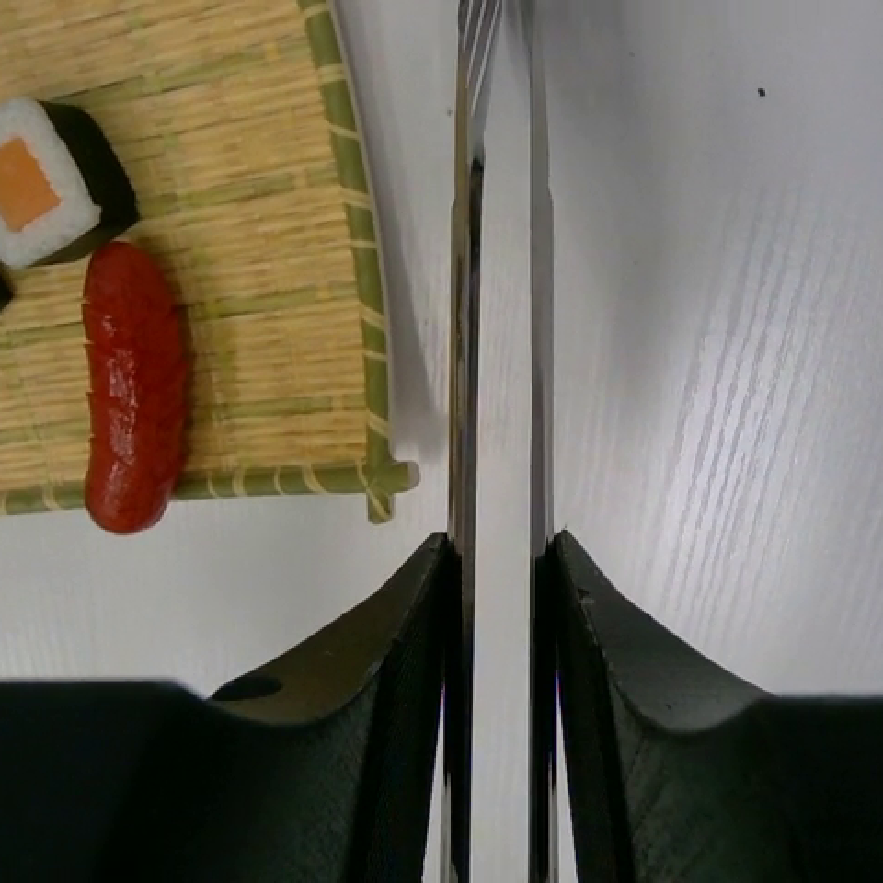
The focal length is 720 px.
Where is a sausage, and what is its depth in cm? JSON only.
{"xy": [133, 387], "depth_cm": 22.2}
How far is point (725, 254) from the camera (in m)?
0.208
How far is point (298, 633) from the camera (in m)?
0.278
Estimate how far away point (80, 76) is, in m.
0.219
